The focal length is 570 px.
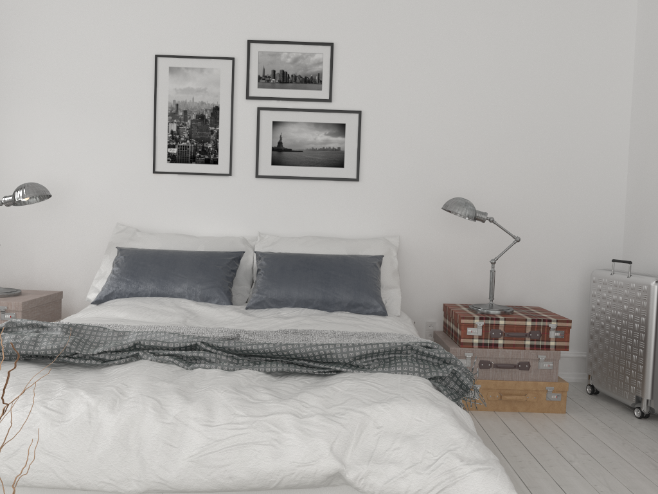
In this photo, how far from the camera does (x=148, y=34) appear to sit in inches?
154

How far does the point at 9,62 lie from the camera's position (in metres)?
3.92

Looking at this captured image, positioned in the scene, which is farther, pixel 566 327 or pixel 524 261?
pixel 524 261

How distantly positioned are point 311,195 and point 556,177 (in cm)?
171

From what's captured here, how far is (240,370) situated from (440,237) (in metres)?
2.27

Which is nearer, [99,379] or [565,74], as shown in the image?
[99,379]

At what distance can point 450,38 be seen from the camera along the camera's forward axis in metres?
3.93

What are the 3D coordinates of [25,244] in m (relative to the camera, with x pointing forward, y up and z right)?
(3.98, 0.02, -2.12)

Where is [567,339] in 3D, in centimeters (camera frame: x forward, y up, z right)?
(332, -54, 139)

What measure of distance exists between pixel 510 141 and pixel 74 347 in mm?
3084

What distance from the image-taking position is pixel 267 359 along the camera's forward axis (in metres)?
2.19

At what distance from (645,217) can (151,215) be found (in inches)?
131

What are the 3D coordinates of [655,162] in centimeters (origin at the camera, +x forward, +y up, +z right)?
(364, 54, 209)

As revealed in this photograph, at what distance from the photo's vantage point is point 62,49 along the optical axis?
392 cm

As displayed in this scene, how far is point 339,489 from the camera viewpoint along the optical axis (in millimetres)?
1750

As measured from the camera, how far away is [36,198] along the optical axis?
3.58m

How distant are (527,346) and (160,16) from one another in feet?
10.6

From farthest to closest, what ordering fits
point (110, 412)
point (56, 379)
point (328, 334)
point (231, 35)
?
point (231, 35) → point (328, 334) → point (56, 379) → point (110, 412)

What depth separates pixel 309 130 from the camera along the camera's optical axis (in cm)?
395

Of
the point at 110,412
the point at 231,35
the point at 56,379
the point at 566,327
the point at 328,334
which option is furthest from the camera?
the point at 231,35

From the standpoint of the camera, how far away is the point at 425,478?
162cm

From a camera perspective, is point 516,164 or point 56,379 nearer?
point 56,379

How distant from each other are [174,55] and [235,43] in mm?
427
